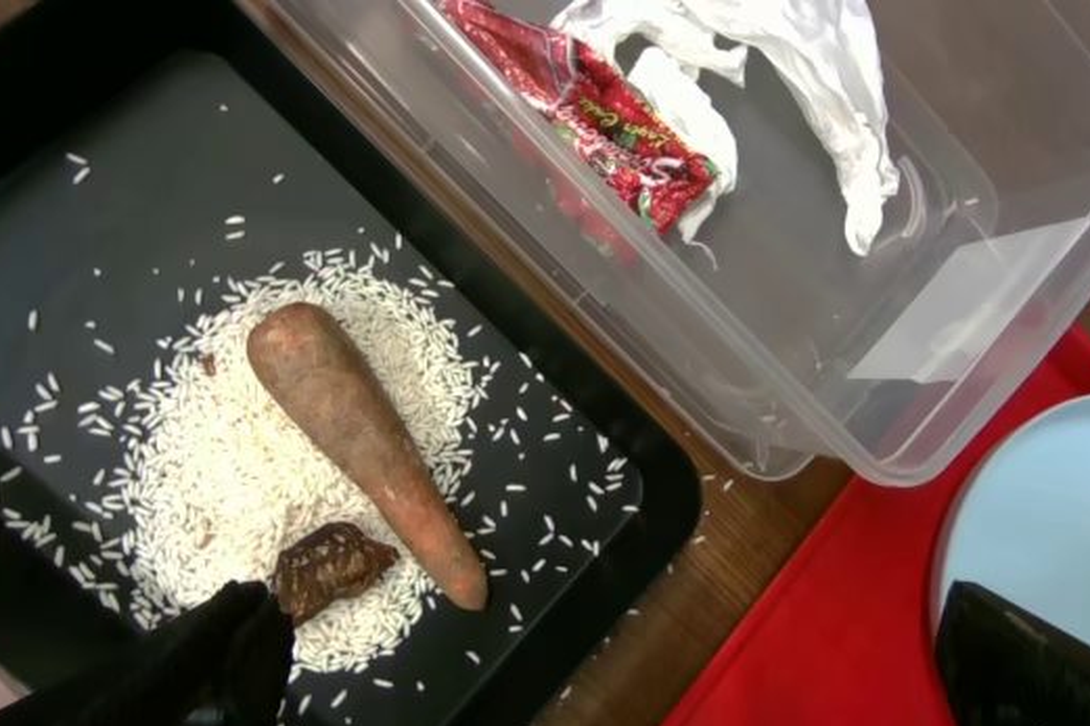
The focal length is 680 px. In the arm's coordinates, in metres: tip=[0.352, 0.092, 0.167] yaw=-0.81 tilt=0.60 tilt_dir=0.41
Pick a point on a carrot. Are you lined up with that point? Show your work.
Carrot: pixel (308, 365)
Going straight down, the gripper lands at: (505, 510)
Gap right in the image ≈ -0.068 m
Gap up in the image ≈ 0.051 m
Image right, in the arm's axes = (cos(yaw), sin(yaw)) = (cos(-0.81), sin(-0.81)) = (0.689, -0.724)
Image up, in the arm's axes = (-sin(yaw), cos(yaw)) = (0.724, 0.689)
Move = gap right × image right + gap up × image up = -0.068 × (0.689, -0.724) + 0.051 × (0.724, 0.689) = (-0.010, 0.084) m
Goal = tip + move = (0.352, 0.092) + (-0.010, 0.084) = (0.342, 0.176) m
Length of the move = √((-0.010)² + 0.084²) = 0.085 m
Lined up (within 0.02 m)? 0.085 ≥ 0.02, so no
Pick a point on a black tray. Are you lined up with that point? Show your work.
Black tray: pixel (95, 91)
Going straight down, the gripper lands at: (505, 510)
Gap right in the image ≈ -0.152 m
Gap up in the image ≈ 0.151 m
Image right, in the arm's axes = (cos(yaw), sin(yaw)) = (cos(-0.81), sin(-0.81)) = (0.689, -0.724)
Image up, in the arm's axes = (-sin(yaw), cos(yaw)) = (0.724, 0.689)
Move = gap right × image right + gap up × image up = -0.152 × (0.689, -0.724) + 0.151 × (0.724, 0.689) = (0.005, 0.214) m
Goal = tip + move = (0.352, 0.092) + (0.005, 0.214) = (0.357, 0.306) m
Length of the move = √(0.005² + 0.214²) = 0.214 m
Lined up (within 0.02 m)? 0.214 ≥ 0.02, so no
